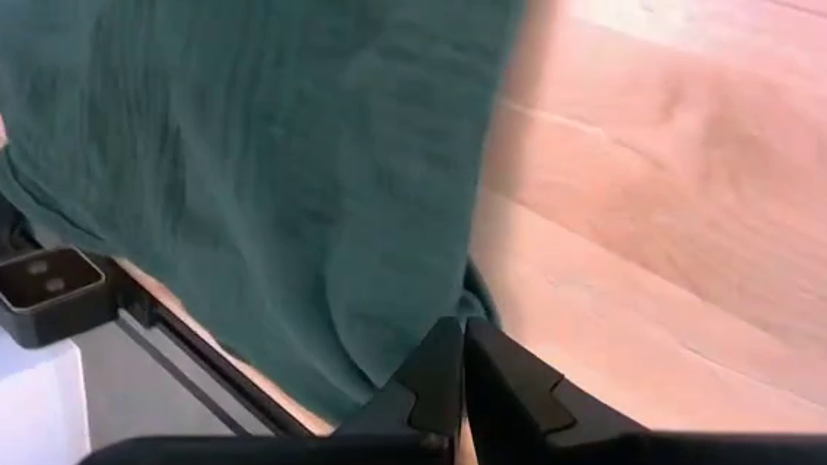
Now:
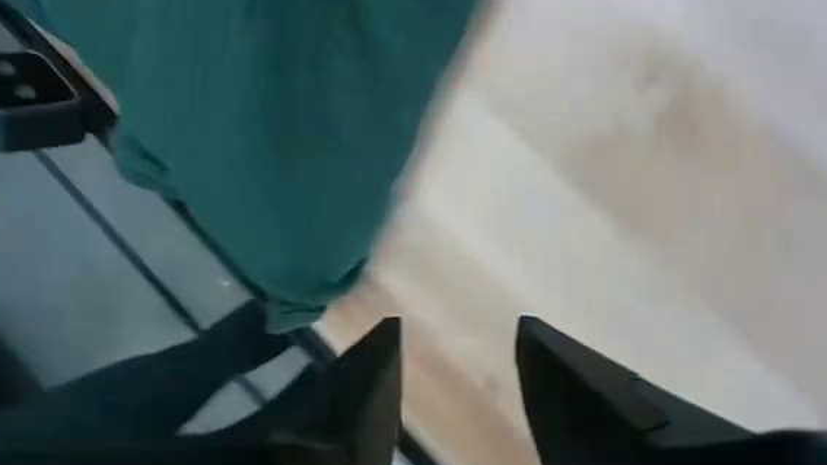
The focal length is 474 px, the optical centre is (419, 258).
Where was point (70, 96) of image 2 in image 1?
[97, 279]
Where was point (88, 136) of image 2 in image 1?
[121, 312]
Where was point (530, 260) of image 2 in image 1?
[589, 358]
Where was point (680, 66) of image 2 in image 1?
[706, 78]
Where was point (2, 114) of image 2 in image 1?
[28, 312]
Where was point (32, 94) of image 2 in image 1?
[61, 285]
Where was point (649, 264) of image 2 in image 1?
[753, 334]
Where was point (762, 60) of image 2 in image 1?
[818, 38]
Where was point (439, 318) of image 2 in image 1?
hidden
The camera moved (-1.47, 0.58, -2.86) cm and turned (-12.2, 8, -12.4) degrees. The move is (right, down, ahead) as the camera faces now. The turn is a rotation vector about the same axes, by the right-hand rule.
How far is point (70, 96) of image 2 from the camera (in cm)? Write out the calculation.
Match in image 1: (97, 279)
Lens distortion: small
Corrected for the turn = (97, 279) rotated by (12.2, -8, 12.4) degrees = (-8, 85)
Disparity in x = -8 - 70 = -78 px
Pixels from centre = -8 - 419 = -427 px
Depth = (focal length · move right - pixels from centre · move ahead) / disparity = (474 · (-1.47) - (-427) · (-2.86)) / (-78) = (-696.78 - 1221.22) / (-78) = -1918 / (-78) = 24.6 cm
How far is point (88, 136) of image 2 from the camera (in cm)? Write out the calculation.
Match in image 1: (121, 312)
Lens distortion: small
Corrected for the turn = (121, 312) rotated by (12.2, -8, 12.4) degrees = (20, 130)
Disparity in x = 20 - 88 = -68 px
Pixels from centre = 20 - 419 = -399 px
Depth = (focal length · move right - pixels from centre · move ahead) / disparity = (474 · (-1.47) - (-399) · (-2.86)) / (-68) = (-696.78 - 1141.14) / (-68) = -1837.92 / (-68) = 27.0 cm
